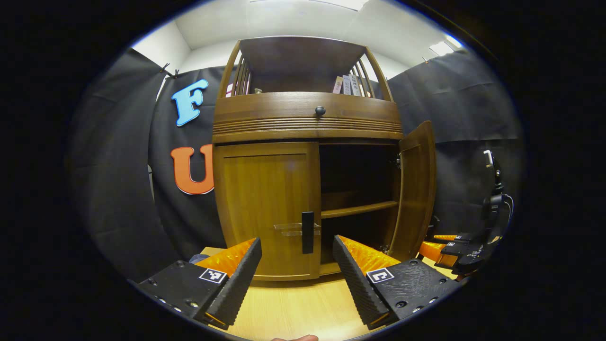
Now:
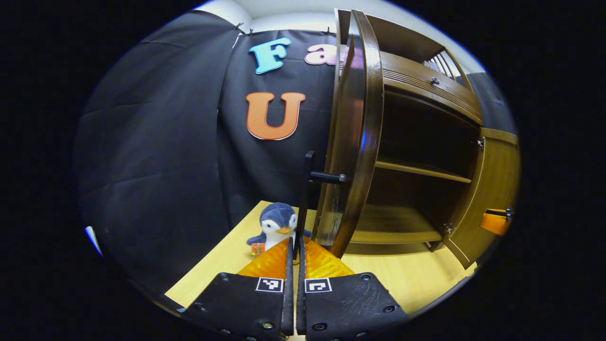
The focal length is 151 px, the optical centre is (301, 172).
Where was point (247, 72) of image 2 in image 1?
[170, 124]
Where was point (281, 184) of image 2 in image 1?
[217, 232]
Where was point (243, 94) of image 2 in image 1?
[168, 150]
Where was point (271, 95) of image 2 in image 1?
[192, 150]
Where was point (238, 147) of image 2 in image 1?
[173, 202]
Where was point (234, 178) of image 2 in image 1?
[177, 229]
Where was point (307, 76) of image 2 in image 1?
hidden
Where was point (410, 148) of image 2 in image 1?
[327, 182]
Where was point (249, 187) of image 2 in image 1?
[192, 236]
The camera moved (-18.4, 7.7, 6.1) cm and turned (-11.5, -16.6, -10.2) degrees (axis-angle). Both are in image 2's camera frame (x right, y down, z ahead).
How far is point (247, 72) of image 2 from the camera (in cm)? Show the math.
In image 1: (170, 124)
Lens distortion: too large to triangulate
Depth by eye ≈ 60.2 cm
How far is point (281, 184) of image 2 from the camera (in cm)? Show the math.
In image 1: (217, 232)
Lens distortion: too large to triangulate
Depth by eye ≈ 78.8 cm
